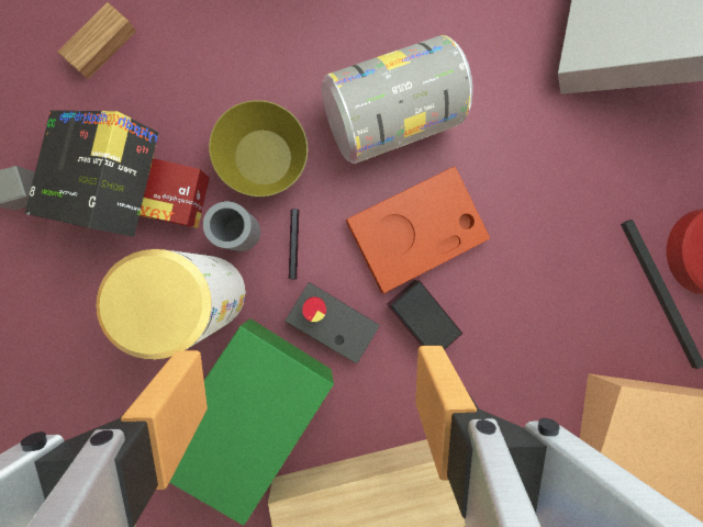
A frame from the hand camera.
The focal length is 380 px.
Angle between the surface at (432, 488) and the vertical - 90 deg
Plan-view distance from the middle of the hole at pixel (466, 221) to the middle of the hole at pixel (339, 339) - 16.2 cm
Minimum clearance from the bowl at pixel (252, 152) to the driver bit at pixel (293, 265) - 2.2 cm
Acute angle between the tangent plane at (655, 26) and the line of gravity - 51 deg
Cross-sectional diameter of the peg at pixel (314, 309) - 2.0 cm
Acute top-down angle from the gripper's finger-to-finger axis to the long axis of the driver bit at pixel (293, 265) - 87 deg
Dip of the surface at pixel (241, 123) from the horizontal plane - 58 deg
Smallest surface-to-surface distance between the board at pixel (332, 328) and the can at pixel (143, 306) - 4.0 cm
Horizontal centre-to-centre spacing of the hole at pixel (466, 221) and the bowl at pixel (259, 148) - 19.8 cm
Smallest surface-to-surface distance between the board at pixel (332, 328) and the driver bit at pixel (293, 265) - 1.1 cm
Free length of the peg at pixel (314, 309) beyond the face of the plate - 1.6 cm
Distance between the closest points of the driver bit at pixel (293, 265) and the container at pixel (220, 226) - 2.7 cm
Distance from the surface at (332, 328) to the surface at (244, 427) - 10.6 cm
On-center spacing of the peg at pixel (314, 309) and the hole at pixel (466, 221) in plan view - 16.3 cm
